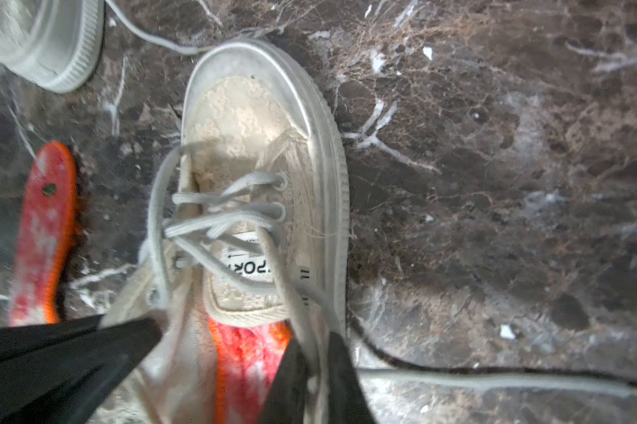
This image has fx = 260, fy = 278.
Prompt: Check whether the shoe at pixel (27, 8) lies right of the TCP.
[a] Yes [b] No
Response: [b] No

